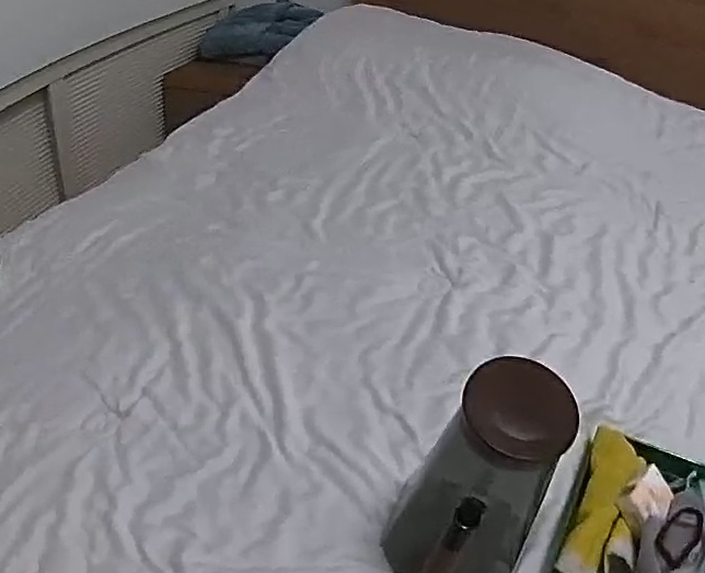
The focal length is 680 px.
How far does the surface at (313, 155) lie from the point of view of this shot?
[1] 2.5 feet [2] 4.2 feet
2

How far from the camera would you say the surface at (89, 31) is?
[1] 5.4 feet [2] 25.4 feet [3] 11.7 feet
1

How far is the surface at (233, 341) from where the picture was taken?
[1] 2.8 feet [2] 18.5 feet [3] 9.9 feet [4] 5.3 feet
1

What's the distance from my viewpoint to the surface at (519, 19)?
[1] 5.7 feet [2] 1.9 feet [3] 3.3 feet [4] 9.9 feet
1

